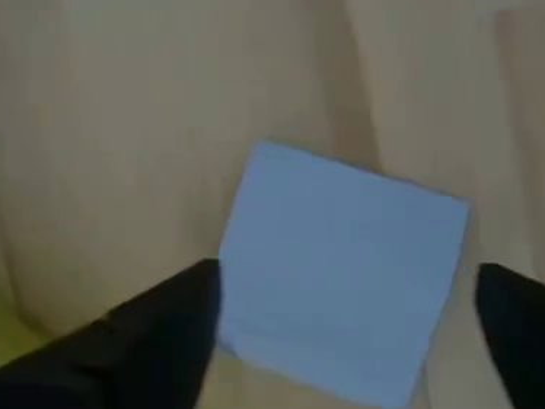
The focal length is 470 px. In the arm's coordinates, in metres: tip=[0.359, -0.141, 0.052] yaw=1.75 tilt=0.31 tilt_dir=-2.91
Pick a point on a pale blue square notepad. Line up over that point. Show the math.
Pale blue square notepad: pixel (327, 223)
Where the gripper would land: (348, 259)
Gap right in the image: about -0.007 m
Gap up in the image: about 0.012 m
Image right, in the arm's axes = (cos(yaw), sin(yaw)) = (cos(1.75), sin(1.75)) = (-0.178, 0.984)
Image up, in the arm's axes = (-sin(yaw), cos(yaw)) = (-0.984, -0.178)
Move = gap right * image right + gap up * image up = -0.007 * (-0.178, 0.984) + 0.012 * (-0.984, -0.178) = (-0.011, -0.009) m
New position = tip + move = (0.359, -0.141) + (-0.011, -0.009) = (0.348, -0.150) m
Length of the move = sqrt((-0.011)^2 + (-0.009)^2) = 0.014 m
Already lined up (within 0.02 m)? 0.014 < 0.02, so yes
